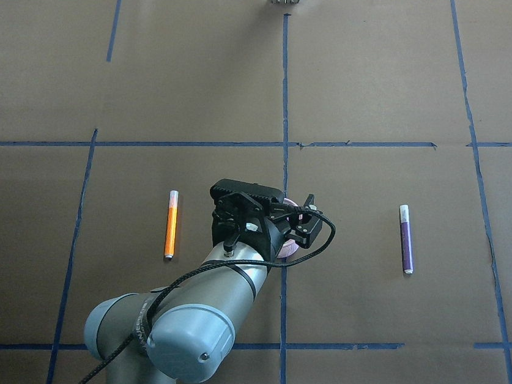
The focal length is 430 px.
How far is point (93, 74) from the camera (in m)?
0.953
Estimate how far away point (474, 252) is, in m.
0.818
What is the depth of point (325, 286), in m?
0.793
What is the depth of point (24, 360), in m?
0.740
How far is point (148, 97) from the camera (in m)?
0.933
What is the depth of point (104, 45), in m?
0.983
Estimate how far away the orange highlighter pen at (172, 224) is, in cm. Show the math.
Physical size ≈ 13.7 cm
Edges: (168, 258), (175, 189)
Size in the image = sqrt((175 - 168)^2 + (258 - 189)^2) = 69 px
Distance = focal length * physical size / size in the image = 430 * 13.7 / 69 = 85.4 cm
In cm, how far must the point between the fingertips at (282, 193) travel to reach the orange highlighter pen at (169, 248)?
27.6
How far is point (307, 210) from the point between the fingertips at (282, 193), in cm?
7.1
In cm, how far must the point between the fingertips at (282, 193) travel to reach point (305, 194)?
18.8
